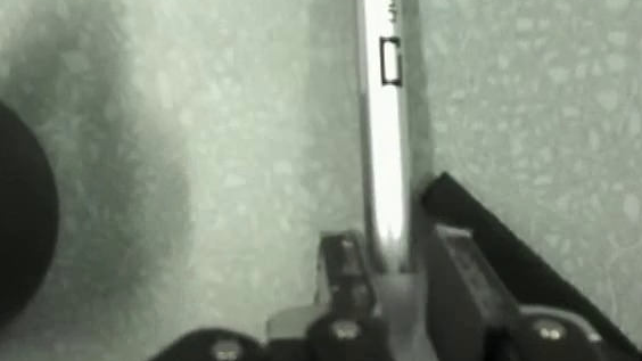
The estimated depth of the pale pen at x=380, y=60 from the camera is 0.190m.
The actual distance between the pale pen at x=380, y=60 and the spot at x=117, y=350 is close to 0.100m.
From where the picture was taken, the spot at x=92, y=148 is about 0.213m away.
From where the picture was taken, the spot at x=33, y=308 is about 0.216m away.
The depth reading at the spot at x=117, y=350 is 0.213m.
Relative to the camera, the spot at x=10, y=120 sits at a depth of 0.201m.
